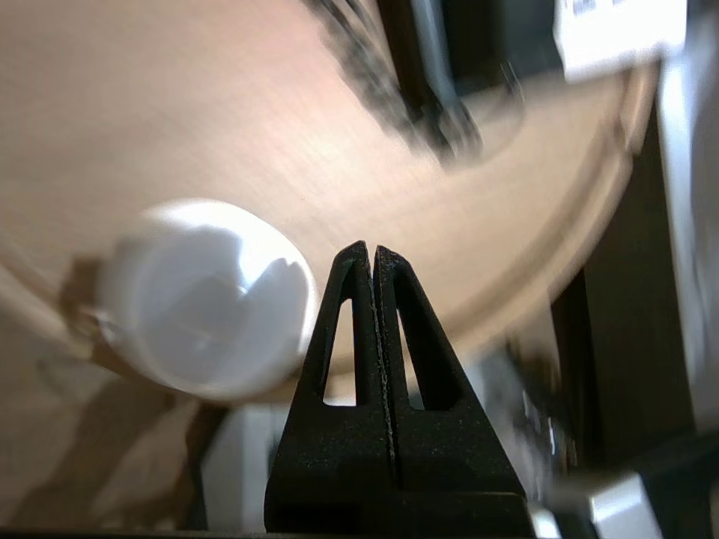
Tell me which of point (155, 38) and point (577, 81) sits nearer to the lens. Point (155, 38)
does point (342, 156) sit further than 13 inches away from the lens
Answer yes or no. No
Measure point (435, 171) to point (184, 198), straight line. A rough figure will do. 5 inches
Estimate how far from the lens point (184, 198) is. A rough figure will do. 9 inches
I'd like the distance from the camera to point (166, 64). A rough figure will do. 9 inches
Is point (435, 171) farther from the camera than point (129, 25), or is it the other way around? Point (435, 171)
